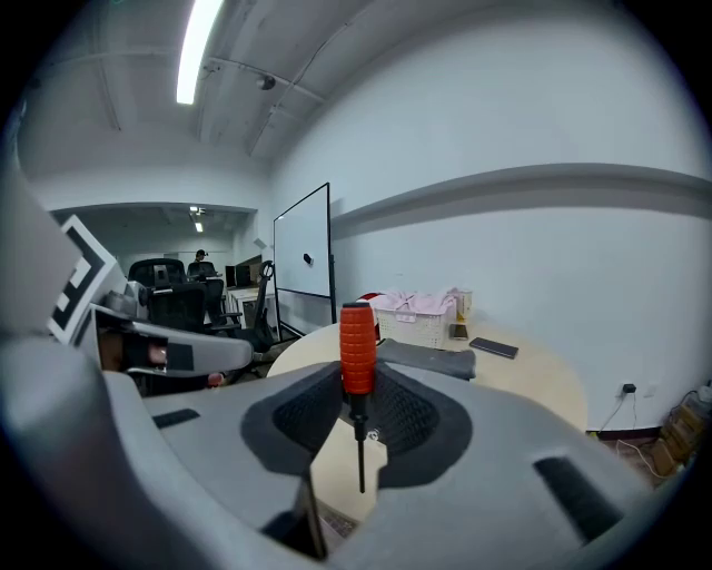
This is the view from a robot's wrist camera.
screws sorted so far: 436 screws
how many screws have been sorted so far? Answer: 436 screws
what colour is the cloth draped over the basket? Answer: the cloth is light pink.
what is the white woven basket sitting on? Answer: the round-edged wooden table
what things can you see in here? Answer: there's a screwdriver in the gripper, a table with a basket and a phone-like dark slab, a whiteboard, some office chairs and a person in the back.
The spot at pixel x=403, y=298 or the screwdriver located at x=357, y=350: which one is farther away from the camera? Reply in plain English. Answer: Probably the spot at pixel x=403, y=298.
